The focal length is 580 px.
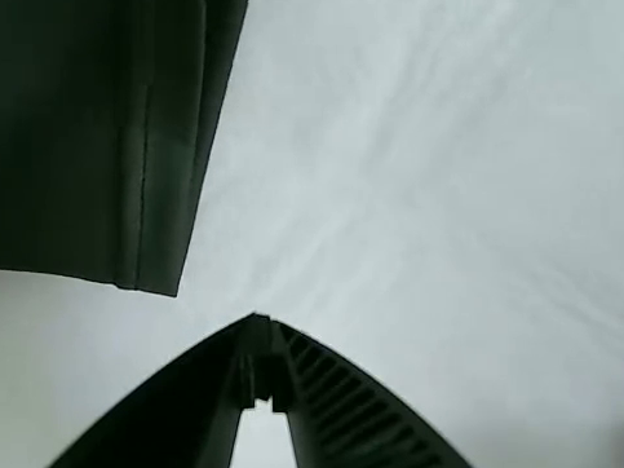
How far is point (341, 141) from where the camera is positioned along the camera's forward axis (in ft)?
0.54

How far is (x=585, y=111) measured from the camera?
0.536 ft

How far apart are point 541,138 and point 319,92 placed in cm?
6.4

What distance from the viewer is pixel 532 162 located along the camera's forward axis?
0.554ft

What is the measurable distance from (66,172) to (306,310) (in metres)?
0.08

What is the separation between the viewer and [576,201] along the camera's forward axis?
6.86 inches

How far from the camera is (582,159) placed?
16.9 centimetres

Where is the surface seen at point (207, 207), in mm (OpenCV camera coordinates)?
(-31, -8, 171)

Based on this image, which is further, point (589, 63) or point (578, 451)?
point (578, 451)

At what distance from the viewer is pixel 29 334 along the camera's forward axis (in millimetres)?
187

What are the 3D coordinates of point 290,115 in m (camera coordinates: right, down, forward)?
(-0.006, -0.032, 0.160)

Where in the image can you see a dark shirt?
(44,110)

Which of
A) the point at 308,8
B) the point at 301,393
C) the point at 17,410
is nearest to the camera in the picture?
the point at 301,393

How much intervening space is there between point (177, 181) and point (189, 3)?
4.4cm

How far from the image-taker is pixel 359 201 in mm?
172

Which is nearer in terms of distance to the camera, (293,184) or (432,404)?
(293,184)

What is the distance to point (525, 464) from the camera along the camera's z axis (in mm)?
218
